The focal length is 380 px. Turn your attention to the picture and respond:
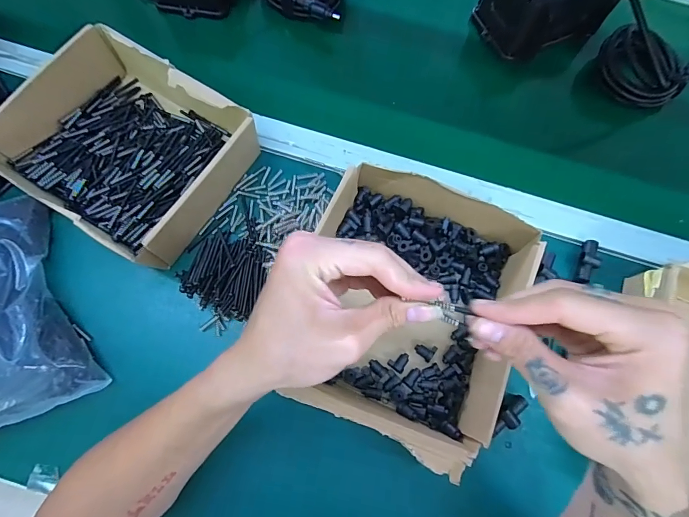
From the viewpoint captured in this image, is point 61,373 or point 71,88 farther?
point 71,88

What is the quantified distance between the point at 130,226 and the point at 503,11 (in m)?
0.516

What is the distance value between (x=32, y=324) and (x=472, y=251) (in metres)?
0.433

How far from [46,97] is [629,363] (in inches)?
21.62

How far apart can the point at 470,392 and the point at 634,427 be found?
0.654 feet

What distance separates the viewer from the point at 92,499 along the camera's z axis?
0.264m

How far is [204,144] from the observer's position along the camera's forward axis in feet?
1.453

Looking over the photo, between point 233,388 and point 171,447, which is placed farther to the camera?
point 171,447

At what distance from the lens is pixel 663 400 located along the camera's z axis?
0.574 ft

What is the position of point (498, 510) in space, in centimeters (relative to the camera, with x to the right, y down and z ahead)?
(14.8, 24.2, 36.9)

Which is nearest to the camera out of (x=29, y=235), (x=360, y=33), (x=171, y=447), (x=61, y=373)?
(x=171, y=447)

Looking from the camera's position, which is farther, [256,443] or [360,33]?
[360,33]

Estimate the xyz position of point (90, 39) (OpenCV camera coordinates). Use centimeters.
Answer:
(-27.6, -23.8, 41.8)

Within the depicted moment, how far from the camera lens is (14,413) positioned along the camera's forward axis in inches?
13.63

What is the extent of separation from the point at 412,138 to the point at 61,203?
0.546 metres

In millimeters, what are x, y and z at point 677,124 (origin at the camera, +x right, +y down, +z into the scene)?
(680, -273, 784)

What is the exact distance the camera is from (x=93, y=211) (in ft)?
1.304

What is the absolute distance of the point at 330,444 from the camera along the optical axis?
396mm

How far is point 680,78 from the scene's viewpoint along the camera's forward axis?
498 millimetres

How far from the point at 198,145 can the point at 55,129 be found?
0.513 feet

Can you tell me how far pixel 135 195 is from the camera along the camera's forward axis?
15.74 inches

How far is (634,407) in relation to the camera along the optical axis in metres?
0.178

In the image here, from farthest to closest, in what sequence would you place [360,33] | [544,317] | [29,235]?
1. [360,33]
2. [29,235]
3. [544,317]
